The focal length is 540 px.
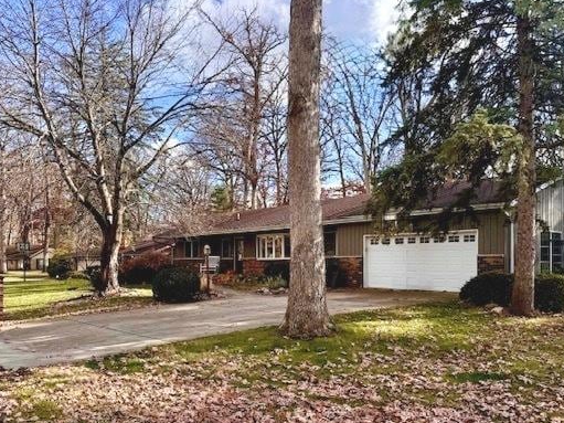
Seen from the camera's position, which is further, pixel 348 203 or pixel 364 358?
pixel 348 203

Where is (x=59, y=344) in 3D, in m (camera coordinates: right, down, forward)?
(-3.79, 2.25, 9.07)

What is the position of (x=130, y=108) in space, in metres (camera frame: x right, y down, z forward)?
(-4.41, -3.00, 15.55)

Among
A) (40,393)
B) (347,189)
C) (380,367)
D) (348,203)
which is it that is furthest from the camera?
(347,189)

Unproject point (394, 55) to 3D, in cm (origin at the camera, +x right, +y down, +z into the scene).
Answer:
(278, -385, 1325)

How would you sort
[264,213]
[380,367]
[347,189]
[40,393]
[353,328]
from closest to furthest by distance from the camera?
[40,393], [380,367], [353,328], [264,213], [347,189]

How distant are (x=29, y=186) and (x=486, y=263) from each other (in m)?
12.9

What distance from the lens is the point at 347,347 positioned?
822 cm

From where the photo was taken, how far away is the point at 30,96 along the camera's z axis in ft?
45.8

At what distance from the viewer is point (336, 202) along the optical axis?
23.8 metres

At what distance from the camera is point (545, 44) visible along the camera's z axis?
11595mm

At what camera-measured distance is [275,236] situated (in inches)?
912

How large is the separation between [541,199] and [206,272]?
10572 mm

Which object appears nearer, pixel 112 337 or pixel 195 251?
pixel 112 337

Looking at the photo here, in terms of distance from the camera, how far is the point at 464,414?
5283 millimetres

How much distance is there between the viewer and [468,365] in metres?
7.54

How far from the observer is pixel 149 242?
3328cm

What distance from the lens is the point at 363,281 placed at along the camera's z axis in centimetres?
1907

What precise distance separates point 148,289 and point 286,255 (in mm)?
5944

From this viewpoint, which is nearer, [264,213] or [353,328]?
[353,328]

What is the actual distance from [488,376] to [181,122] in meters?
11.7

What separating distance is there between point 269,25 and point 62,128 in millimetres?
15339

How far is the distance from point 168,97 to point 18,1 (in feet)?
15.0
